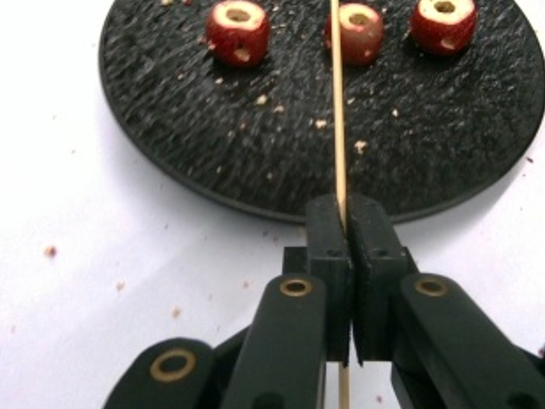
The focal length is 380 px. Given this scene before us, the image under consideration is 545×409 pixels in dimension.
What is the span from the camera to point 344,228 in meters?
0.094

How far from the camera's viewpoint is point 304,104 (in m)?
0.176

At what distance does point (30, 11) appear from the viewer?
0.223 meters

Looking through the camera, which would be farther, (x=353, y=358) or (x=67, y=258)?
(x=67, y=258)

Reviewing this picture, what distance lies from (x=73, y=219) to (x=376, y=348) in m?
0.134

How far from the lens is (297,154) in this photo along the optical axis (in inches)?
6.29

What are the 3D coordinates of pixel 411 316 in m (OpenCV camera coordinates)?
(0.024, 0.019, 0.063)

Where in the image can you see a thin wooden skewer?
[335, 106]

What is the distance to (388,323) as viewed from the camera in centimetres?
7.5

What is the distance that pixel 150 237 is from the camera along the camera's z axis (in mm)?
157

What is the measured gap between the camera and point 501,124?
15.8cm

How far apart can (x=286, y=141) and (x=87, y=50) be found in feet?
0.409

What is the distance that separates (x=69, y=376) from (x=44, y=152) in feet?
0.321

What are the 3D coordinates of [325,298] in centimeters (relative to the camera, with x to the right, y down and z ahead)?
(1.0, 1.7, 6.8)

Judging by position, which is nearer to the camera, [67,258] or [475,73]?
[67,258]

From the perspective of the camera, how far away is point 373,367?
125 millimetres

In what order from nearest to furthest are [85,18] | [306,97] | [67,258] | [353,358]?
1. [353,358]
2. [67,258]
3. [306,97]
4. [85,18]

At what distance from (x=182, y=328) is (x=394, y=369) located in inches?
3.42
